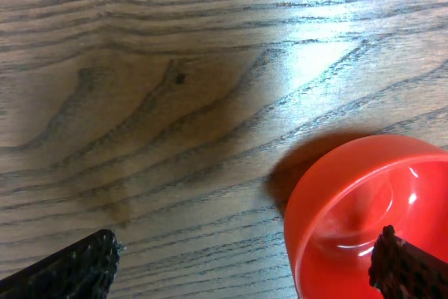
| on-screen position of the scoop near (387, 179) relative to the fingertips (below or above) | above |
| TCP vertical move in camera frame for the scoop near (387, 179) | up |
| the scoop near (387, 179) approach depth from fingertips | 13 mm |
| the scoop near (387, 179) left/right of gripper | right |
